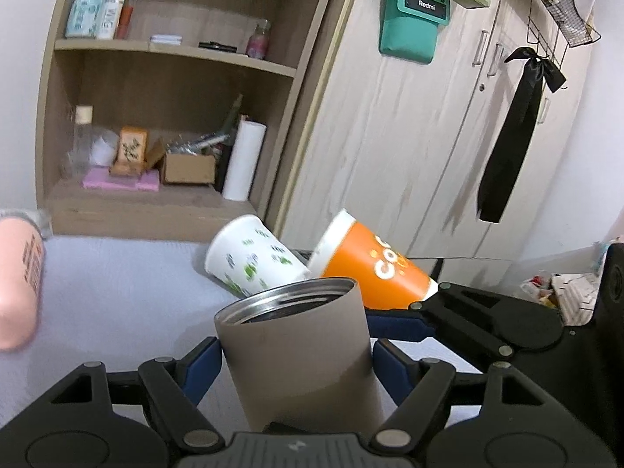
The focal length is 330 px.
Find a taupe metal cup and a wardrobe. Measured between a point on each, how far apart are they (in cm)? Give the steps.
Taupe metal cup: pixel (296, 345), depth ≈ 12.0 cm
Wardrobe: pixel (401, 140), depth ≈ 64.0 cm
Difference across the image ≈ 37.8 cm
Depth difference = 64.0 - 12.0 = 52.0 cm
Straight-line distance = √(difference across the image² + depth difference²) = √(37.8² + 52.0²) = 64.3 cm
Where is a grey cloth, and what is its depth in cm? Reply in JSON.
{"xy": [123, 304], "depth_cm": 25.1}
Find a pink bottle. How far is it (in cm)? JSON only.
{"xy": [16, 298], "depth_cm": 15.8}
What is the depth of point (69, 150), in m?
0.571
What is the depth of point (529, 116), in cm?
57.5
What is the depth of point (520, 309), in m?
0.150
